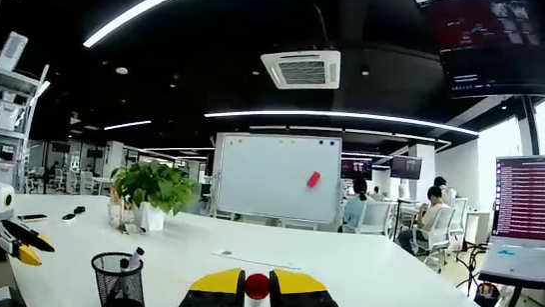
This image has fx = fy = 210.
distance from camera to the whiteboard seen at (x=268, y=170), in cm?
150.9 cm.
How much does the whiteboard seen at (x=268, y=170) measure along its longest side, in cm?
I make the whiteboard seen at (x=268, y=170) about 87.6 cm.
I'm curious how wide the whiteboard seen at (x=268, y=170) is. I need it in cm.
I'd estimate 58.0 cm.
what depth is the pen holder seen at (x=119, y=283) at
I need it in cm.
Around 22.7 cm.
